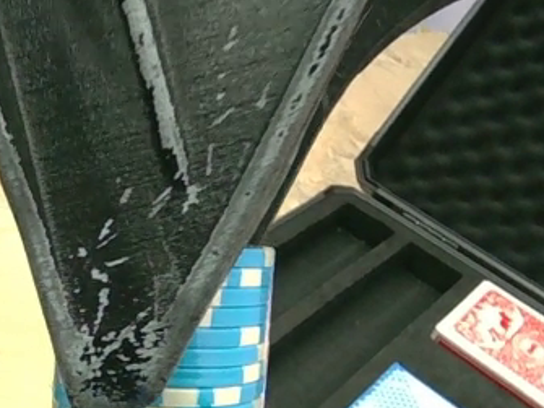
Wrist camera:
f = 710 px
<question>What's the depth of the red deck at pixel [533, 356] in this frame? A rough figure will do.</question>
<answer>41 centimetres from the camera.</answer>
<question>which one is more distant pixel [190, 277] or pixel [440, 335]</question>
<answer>That's pixel [440, 335].</answer>
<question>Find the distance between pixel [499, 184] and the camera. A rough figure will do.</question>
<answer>That's 51 centimetres.</answer>
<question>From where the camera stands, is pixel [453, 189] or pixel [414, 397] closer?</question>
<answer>Pretty sure it's pixel [414, 397].</answer>
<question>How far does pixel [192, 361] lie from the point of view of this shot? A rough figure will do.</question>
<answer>Its depth is about 11 centimetres.</answer>
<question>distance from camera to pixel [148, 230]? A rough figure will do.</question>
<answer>9 centimetres or so.</answer>
